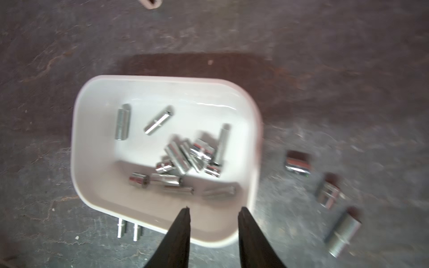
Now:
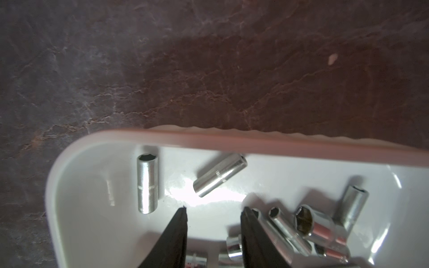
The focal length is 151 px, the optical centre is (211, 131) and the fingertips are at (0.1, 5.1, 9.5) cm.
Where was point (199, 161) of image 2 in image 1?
[149, 118]
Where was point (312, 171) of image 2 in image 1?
[203, 120]
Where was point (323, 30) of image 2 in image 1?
[205, 49]
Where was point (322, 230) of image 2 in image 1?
[207, 152]
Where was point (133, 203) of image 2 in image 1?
[113, 135]
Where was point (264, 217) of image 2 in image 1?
[177, 146]
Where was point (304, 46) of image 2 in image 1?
[197, 56]
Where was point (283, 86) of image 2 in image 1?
[190, 75]
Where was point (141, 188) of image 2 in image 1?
[118, 124]
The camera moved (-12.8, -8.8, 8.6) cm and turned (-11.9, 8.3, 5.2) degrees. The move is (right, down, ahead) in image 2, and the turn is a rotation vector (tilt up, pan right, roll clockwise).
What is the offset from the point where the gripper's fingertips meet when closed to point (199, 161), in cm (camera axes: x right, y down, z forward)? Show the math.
Match in image 1: (149, 118)
Lens distortion: small
Corrected for the turn = (149, 118) rotated by (11.9, -8.3, -5.2) degrees = (116, 91)
Parallax in x = 116 − 199 = -83 px
Pixels from centre = 116 − 211 = -95 px
Depth = (focal length × move right − pixels from centre × move ahead) ÷ parallax = (151 × (-12.8) − (-95) × 8.6) ÷ (-83) = (-1932.8 − (-817)) ÷ (-83) = -1115.8 ÷ (-83) = 13.4 cm
Right of the camera ≈ -1.1 cm
Down from the camera ≈ 2.5 cm
From the fingertips = (right, down, depth) − fingertips = (-1.1, 2.5, 13.4) − (0.1, 5.1, 9.5) = (-1.2, -2.6, 3.9) cm
Between the fingers? no
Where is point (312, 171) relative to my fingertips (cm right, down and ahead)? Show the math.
Match in image 1: (203, 120)
Lens distortion: small
Corrected for the turn = (203, 120) rotated by (11.9, -8.3, -5.2) degrees = (177, 89)
Parallax in x = 177 − 312 = -135 px
Pixels from centre = 177 − 211 = -34 px
Depth = (focal length × move right − pixels from centre × move ahead) ÷ parallax = (151 × (-12.8) − (-34) × 8.6) ÷ (-135) = (-1932.8 − (-292.4)) ÷ (-135) = -1640.4 ÷ (-135) = 12.2 cm
Right of the camera ≈ 8.2 cm
Down from the camera ≈ 3.0 cm
From the fingertips = (right, down, depth) − fingertips = (8.2, 3.0, 12.2) − (0.1, 5.1, 9.5) = (8.1, -2.1, 2.7) cm
Between the fingers? no
